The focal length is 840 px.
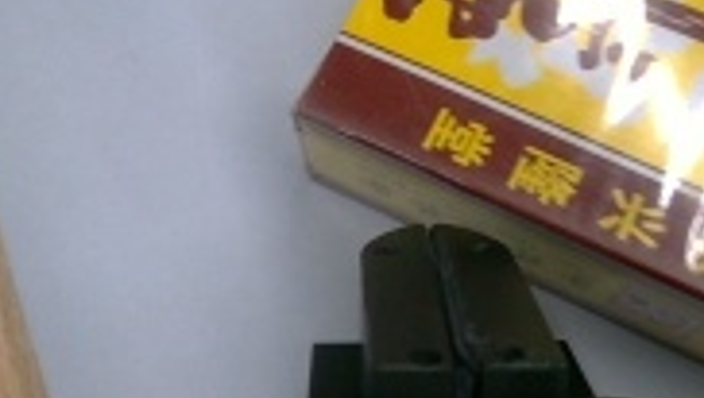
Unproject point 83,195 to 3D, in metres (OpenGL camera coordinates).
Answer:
(-0.040, 0.000, -0.125)

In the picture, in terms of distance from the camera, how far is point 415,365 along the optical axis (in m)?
0.073

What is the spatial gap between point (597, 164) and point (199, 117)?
6.0cm

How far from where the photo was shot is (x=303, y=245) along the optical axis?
0.397ft

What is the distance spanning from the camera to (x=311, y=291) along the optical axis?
0.119 metres

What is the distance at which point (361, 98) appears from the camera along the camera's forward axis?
0.333 feet

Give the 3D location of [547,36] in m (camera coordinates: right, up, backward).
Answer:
(0.024, 0.020, -0.103)

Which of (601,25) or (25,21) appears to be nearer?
(601,25)

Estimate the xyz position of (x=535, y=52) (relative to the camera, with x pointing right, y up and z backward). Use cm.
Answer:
(2.2, 1.8, -10.2)

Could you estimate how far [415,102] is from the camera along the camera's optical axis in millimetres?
101

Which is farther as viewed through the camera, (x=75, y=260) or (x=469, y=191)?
(x=75, y=260)

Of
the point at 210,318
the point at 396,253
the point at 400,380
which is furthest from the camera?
the point at 210,318

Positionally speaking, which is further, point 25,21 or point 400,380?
point 25,21

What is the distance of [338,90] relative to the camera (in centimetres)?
10.2

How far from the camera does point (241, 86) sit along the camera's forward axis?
12.9 centimetres

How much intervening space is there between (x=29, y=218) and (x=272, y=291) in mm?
38

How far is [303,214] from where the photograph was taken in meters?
0.122

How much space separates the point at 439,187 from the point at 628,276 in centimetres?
2.4

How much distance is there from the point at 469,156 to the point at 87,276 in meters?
0.059

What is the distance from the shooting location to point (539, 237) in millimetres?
100

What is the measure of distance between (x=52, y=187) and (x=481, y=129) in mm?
66

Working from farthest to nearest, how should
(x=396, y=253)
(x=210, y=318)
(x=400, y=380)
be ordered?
(x=210, y=318), (x=396, y=253), (x=400, y=380)

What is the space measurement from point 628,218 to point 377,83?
0.109 feet
